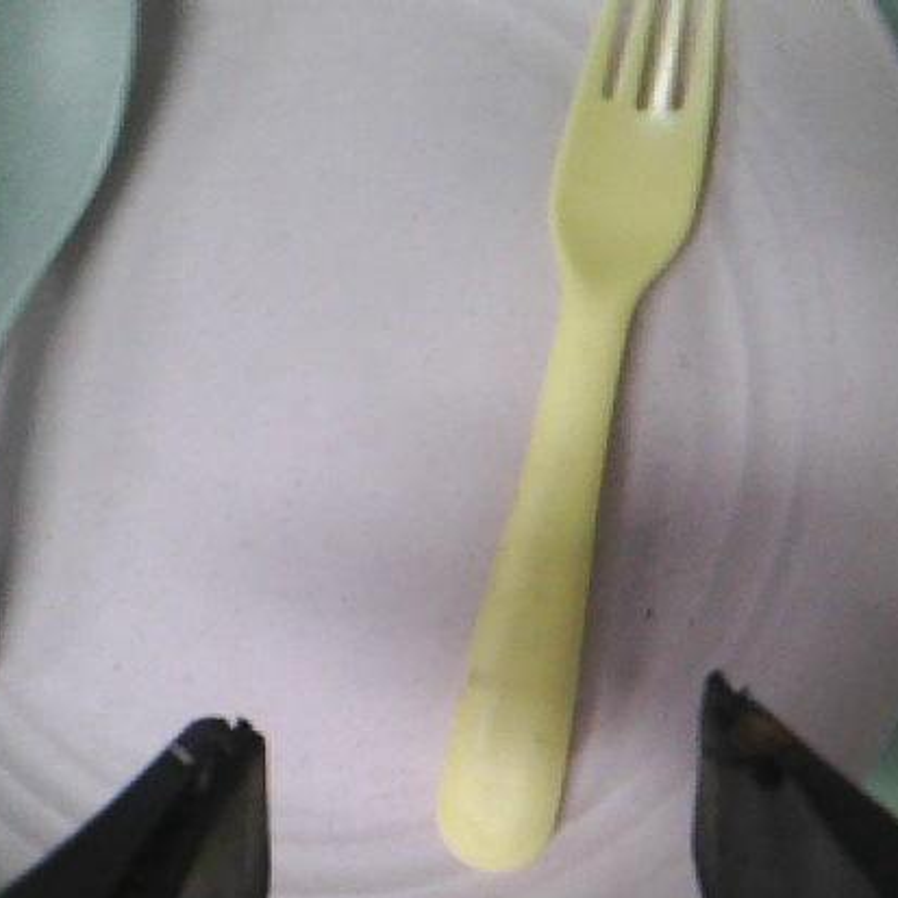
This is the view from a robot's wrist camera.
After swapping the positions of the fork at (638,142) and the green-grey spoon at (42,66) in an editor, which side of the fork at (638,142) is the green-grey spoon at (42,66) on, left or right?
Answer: right
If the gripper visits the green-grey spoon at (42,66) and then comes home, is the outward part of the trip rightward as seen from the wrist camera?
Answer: no
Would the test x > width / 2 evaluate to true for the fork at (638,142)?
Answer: yes
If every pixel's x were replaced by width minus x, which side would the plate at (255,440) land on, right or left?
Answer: right
